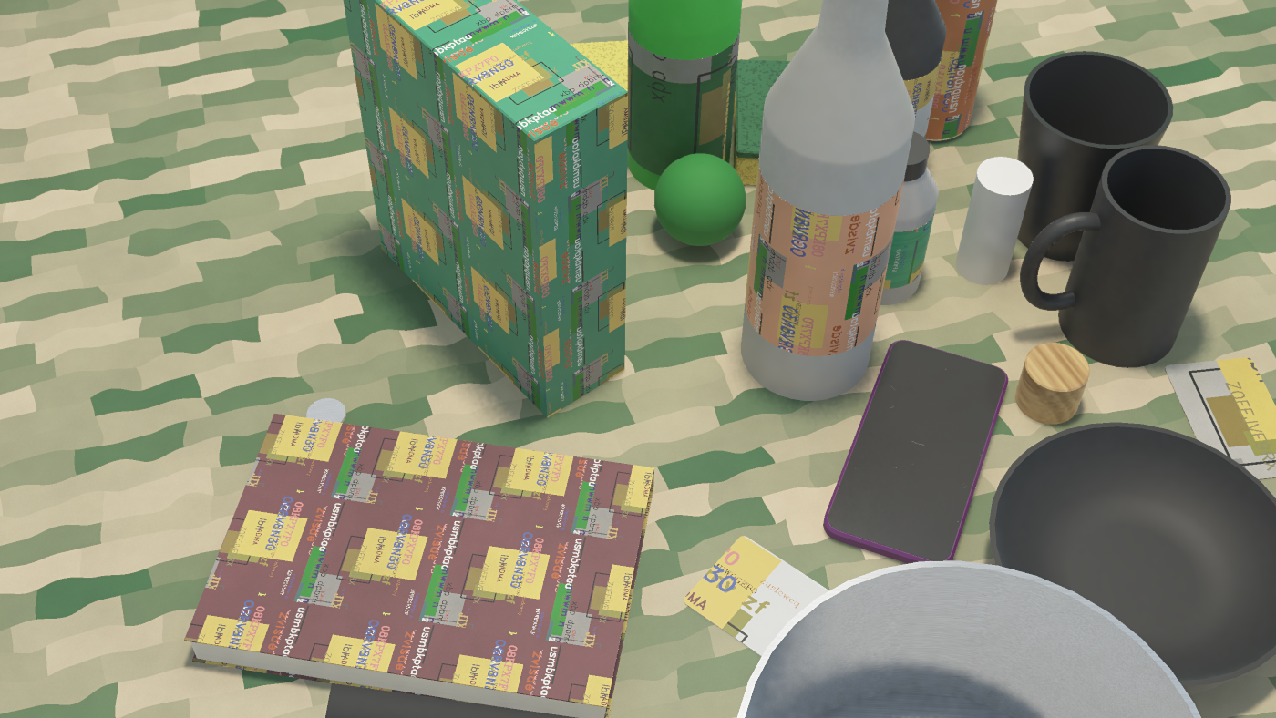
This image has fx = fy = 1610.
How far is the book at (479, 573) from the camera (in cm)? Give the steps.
Physical size ≈ 21.4 cm
Opposite edges: (225, 537), (631, 595)
Size in pixels = √((631 - 225)² + (595 - 537)²) = 410 px
Depth = focal length × physical size / size in pixels = 1610 × 21.4 / 410 = 84.0 cm
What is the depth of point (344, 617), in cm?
80.8
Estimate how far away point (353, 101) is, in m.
1.091
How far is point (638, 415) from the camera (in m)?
0.921
